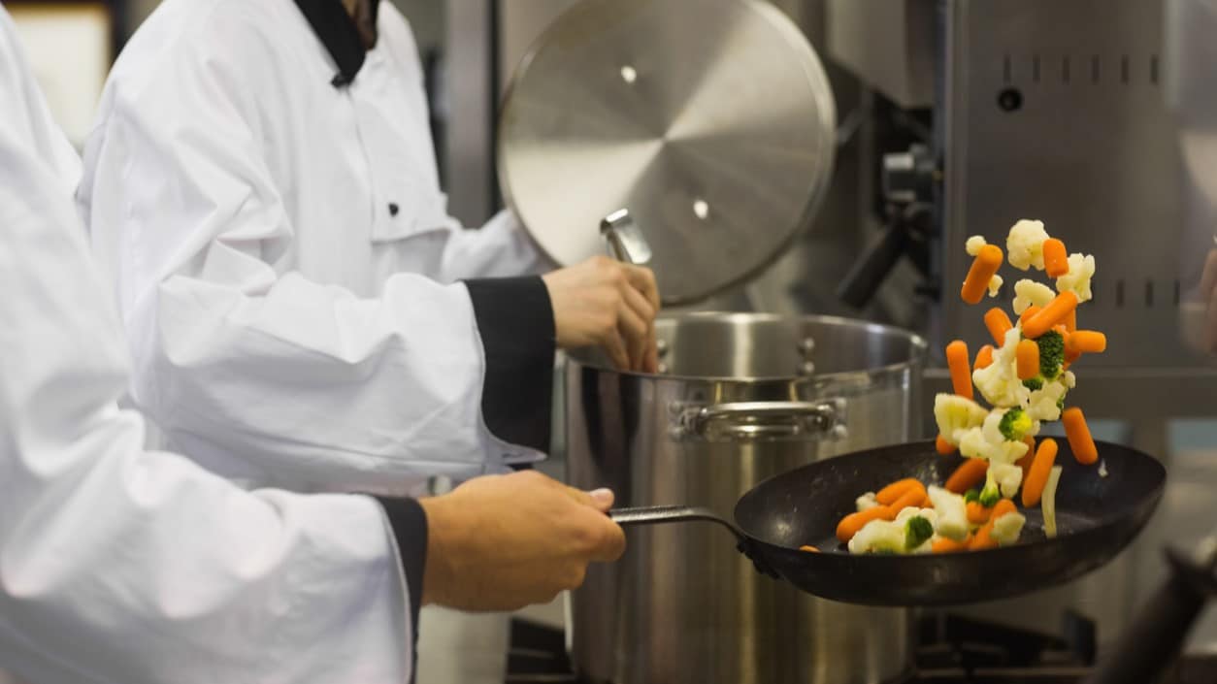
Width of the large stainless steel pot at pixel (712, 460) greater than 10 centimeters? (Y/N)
Y

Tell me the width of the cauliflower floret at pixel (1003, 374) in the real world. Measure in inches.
around 1.6 inches

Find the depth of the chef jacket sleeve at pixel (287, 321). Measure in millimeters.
around 1522 millimeters

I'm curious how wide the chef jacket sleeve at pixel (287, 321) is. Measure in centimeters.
around 20.6 centimeters

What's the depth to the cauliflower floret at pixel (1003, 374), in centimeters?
around 135.1 centimeters

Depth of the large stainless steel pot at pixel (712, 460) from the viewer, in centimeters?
around 154.3 centimeters

